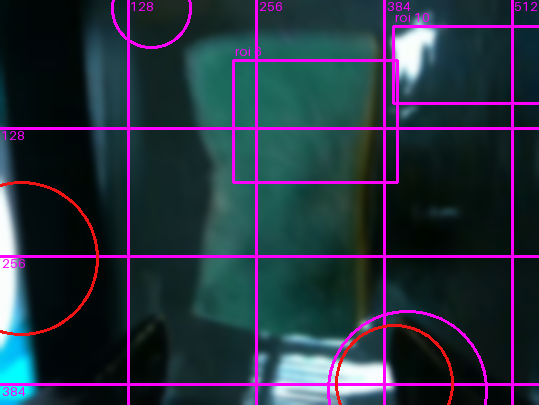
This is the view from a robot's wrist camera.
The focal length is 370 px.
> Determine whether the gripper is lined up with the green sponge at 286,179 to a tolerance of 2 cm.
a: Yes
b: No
b
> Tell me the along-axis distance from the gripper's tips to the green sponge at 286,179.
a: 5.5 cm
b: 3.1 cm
b
